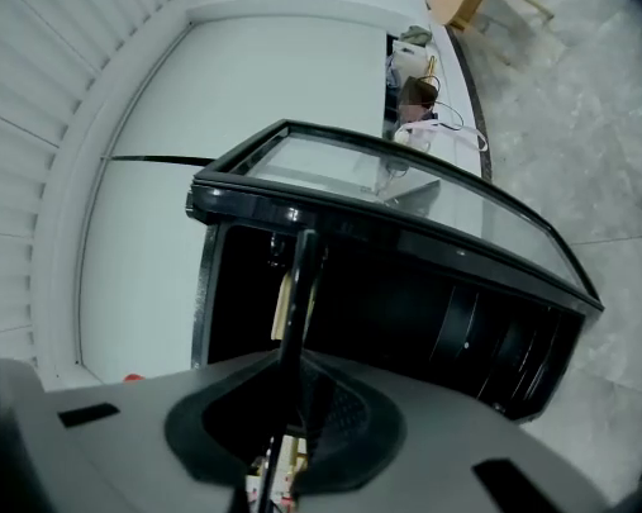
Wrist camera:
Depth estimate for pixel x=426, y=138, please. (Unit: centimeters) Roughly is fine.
90cm
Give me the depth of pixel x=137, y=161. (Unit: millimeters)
885mm
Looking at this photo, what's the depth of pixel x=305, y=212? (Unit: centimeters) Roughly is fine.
19cm
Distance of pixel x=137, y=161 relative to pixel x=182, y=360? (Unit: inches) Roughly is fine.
55in
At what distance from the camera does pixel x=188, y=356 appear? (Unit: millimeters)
860mm
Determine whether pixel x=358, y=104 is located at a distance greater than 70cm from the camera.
yes
